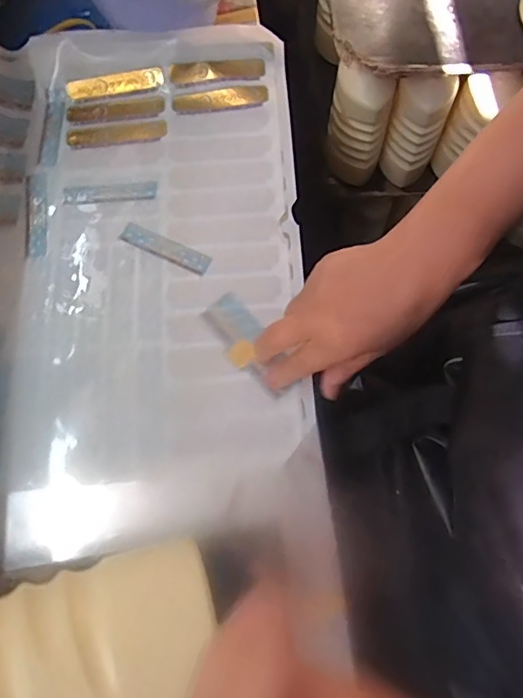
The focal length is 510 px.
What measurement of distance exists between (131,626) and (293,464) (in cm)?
16.1

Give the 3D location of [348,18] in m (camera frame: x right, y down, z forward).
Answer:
(0.087, -0.333, 0.471)

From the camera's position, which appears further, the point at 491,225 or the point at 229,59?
the point at 229,59

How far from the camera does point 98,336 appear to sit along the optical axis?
0.442 meters

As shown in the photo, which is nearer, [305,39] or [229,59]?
[229,59]

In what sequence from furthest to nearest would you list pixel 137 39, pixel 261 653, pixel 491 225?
pixel 137 39
pixel 491 225
pixel 261 653

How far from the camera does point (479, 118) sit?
0.586 meters

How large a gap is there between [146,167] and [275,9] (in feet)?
2.512

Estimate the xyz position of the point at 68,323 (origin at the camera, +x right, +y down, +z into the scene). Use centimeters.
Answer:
(-15.9, -2.5, 44.6)

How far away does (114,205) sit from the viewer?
46.5cm

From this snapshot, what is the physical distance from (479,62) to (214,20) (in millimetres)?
276

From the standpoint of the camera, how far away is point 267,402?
419 mm

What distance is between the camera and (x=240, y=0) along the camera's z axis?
0.517m

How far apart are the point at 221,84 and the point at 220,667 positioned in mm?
475

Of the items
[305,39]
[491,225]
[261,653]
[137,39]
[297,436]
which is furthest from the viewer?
[305,39]

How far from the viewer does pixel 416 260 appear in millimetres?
350

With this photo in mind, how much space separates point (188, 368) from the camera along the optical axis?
0.429m

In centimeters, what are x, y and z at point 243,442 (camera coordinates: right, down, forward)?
(-1.2, 6.9, 41.9)

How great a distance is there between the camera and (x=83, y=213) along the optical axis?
464 mm

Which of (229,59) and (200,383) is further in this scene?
(229,59)

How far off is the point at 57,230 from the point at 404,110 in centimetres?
42.5

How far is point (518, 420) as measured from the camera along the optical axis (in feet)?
0.830

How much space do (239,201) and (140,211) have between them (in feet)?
0.291
